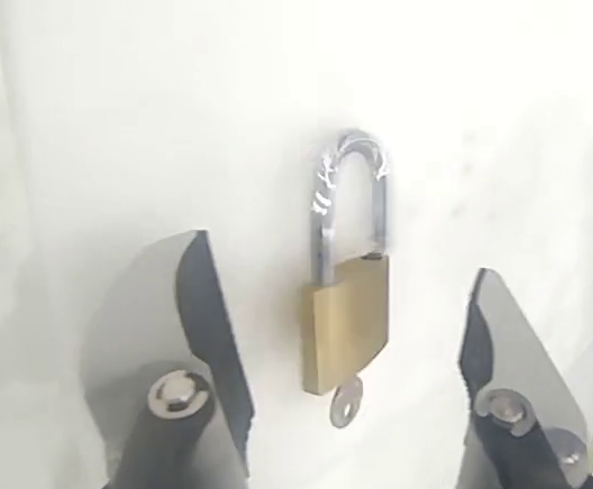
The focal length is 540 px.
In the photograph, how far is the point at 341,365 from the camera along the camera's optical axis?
0.182m

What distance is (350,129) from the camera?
0.546 ft

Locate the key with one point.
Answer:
(345, 402)

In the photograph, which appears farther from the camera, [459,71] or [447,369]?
[447,369]

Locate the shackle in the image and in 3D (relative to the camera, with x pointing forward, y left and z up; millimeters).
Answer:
(350, 188), at (174, -18, 18)

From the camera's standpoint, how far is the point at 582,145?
0.961ft

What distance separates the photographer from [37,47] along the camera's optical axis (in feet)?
0.351

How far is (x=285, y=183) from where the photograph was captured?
0.156 metres

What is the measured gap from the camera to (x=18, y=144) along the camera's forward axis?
10.9 centimetres

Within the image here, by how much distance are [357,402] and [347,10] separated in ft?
0.472

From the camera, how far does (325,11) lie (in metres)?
0.147

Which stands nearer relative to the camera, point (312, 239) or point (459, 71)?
point (312, 239)

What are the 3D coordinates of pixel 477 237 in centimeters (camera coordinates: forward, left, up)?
(24.2, -8.4, 0.4)

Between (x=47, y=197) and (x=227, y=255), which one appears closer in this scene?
(x=47, y=197)

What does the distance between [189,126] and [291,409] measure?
107 mm

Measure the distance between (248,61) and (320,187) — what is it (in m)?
0.042

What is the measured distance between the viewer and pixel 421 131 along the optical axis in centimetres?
19.0

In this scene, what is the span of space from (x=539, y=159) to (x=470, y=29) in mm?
99

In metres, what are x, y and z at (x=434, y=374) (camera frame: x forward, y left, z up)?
(0.257, -0.068, -0.064)
